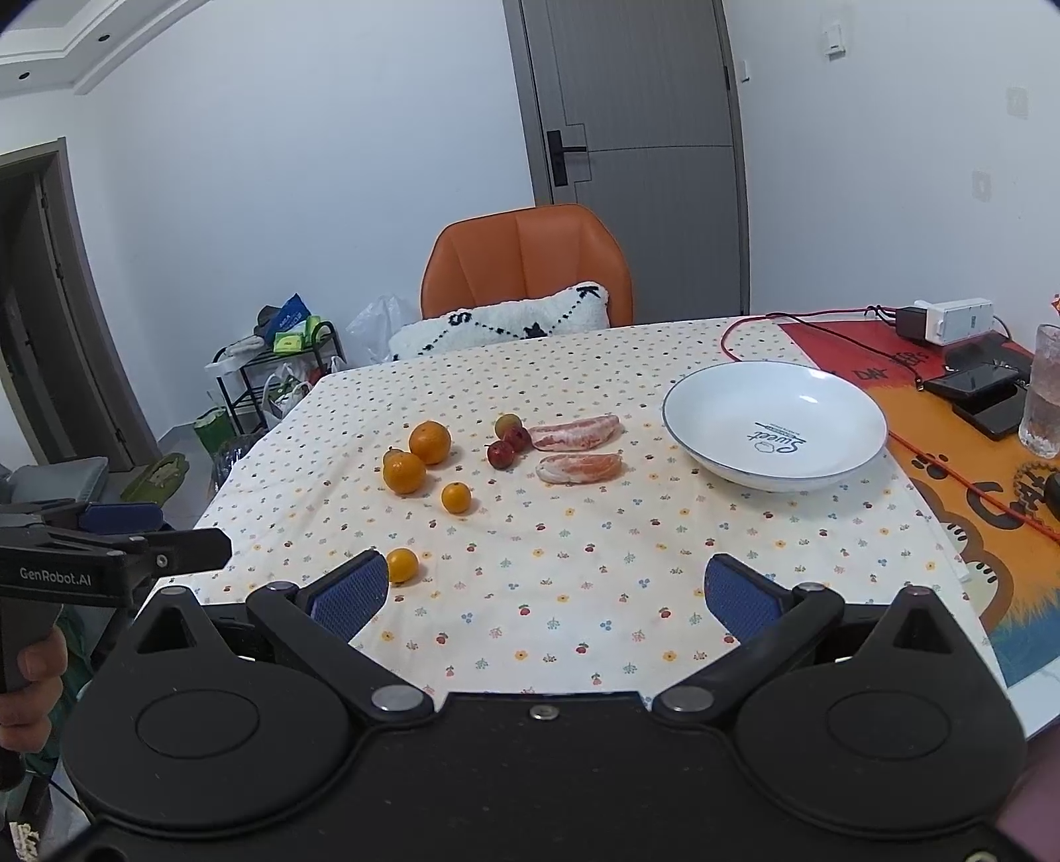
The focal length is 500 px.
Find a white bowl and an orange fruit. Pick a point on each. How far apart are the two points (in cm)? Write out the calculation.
White bowl: at (767, 426), depth ≈ 43.6 cm
Orange fruit: at (428, 441), depth ≈ 45.9 cm
Gap in the image plane ≈ 32.0 cm
Depth gap = 45.9 - 43.6 = 2.3 cm
Total distance = √(gap in the image plane² + depth gap²) = √(32.0² + 2.3²) = 32.1 cm
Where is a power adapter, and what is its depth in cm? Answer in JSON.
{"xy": [944, 324], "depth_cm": 49.2}
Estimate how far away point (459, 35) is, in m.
1.462
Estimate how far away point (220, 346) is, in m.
2.142
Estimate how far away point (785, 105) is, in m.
1.210
